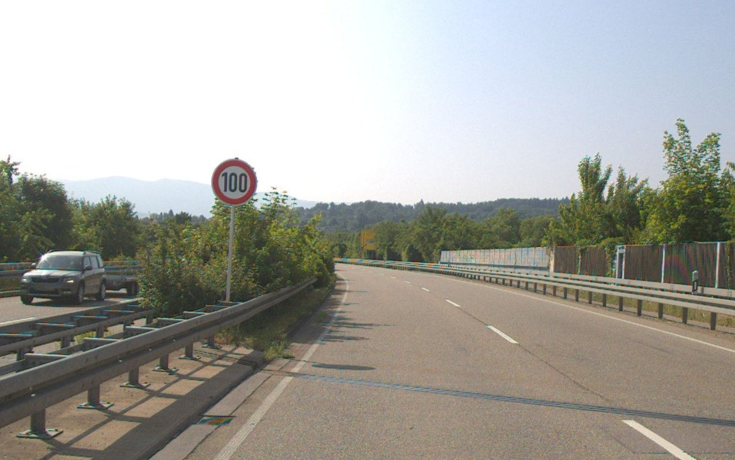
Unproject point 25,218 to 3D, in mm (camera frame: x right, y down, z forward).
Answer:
(-14705, -433, 39851)

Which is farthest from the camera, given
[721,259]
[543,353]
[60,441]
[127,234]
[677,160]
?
[127,234]

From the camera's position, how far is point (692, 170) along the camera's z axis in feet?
104

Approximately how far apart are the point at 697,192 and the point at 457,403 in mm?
22921

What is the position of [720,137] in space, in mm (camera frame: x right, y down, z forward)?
(12307, -3081, 30805)

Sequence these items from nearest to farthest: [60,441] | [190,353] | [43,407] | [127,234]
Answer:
1. [43,407]
2. [60,441]
3. [190,353]
4. [127,234]

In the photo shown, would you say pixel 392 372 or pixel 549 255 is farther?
pixel 549 255

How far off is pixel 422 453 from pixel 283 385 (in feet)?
13.8

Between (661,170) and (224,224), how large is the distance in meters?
17.7

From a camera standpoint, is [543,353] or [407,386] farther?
[543,353]

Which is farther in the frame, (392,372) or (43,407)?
(392,372)

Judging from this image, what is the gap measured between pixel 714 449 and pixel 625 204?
36.2 m

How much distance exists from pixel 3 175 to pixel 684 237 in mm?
28932

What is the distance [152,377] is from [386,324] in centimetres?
1088

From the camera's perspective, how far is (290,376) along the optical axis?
12140 mm

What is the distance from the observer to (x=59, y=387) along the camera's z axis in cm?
666

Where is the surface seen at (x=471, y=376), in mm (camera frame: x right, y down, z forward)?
(1424, 1903, 12132)

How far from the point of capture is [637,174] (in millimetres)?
42983

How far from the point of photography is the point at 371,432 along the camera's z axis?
8.11m

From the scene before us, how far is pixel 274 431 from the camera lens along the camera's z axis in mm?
8140

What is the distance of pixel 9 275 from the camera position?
3381 cm

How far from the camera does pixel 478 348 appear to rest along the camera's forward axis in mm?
15773

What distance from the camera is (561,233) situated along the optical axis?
5011 cm
